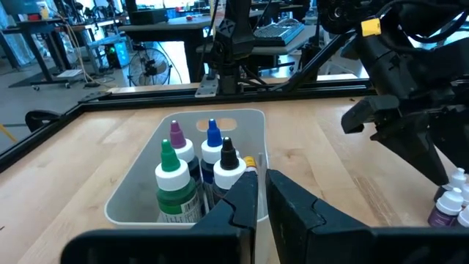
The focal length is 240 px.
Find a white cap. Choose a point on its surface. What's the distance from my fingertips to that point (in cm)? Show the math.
Where the fingertips would meet: pixel (258, 176), depth: about 11.0 cm
White cap: pixel (173, 180), depth: about 19.1 cm
Ahead = object depth - fingertip depth = 19.1 - 11.0 = 8.1 cm
Right of the fingertips: about -6.1 cm
Down from the fingertips: about 1.8 cm
Distance = sqrt(ahead^2 + right^2 + down^2) = sqrt(8.1^2 + (-6.1)^2 + 1.8^2) = 10.3 cm
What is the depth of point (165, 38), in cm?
96.9
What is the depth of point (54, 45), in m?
3.533
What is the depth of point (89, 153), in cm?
41.2
